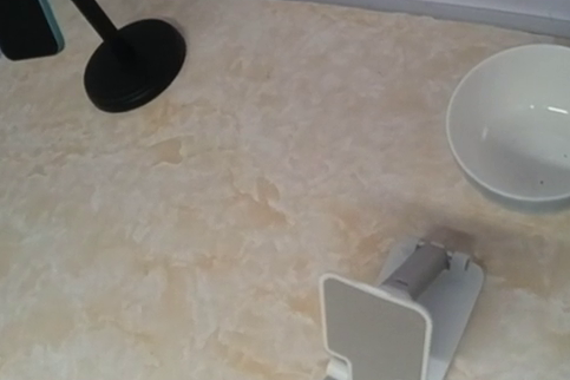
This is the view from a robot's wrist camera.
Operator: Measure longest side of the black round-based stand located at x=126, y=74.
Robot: around 11.2 centimetres
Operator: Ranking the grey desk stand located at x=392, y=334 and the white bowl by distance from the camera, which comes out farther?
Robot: the white bowl
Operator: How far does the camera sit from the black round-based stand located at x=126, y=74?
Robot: around 57.6 centimetres
